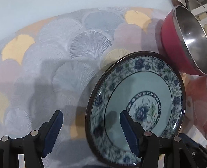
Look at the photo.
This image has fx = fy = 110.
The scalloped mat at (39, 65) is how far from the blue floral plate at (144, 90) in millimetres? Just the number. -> 142
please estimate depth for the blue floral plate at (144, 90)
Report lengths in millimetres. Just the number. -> 139
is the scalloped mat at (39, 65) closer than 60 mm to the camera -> no
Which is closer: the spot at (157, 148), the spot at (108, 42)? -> spot at (157, 148)
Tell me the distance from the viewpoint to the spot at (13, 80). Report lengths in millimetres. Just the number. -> 106
